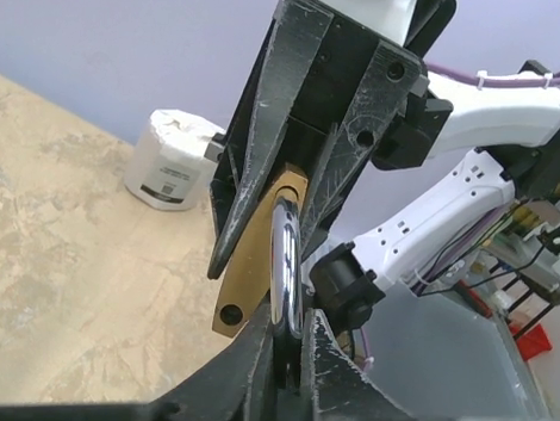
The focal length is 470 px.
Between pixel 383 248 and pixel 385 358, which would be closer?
pixel 383 248

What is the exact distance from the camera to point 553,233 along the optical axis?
1361 millimetres

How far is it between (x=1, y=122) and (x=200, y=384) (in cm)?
67.5

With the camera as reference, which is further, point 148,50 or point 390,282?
point 148,50

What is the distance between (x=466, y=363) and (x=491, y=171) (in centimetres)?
44.8

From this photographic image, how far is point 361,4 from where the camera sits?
21.6cm

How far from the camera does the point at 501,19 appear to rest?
0.675 metres

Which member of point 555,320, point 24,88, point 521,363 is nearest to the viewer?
point 24,88

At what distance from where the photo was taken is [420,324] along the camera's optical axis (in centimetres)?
81.5

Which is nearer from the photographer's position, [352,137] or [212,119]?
[352,137]

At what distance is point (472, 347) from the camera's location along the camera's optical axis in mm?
857

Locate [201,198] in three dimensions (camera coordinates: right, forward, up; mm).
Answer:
(-124, 759, 18)

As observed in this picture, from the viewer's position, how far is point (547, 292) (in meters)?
1.634

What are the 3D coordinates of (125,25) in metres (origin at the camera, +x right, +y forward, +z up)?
(-0.228, 0.725, 0.274)

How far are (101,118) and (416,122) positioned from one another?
0.615 m

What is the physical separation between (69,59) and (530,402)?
3.278 ft

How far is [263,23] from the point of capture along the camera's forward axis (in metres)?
0.707

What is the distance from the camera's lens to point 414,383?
0.674 metres

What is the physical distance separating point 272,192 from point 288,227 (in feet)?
0.169

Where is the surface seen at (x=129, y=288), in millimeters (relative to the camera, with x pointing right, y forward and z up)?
(-172, 543, -90)

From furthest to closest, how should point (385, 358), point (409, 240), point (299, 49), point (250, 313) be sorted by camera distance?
point (385, 358)
point (409, 240)
point (299, 49)
point (250, 313)

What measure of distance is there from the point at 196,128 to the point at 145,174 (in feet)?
0.315

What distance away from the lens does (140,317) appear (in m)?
0.520
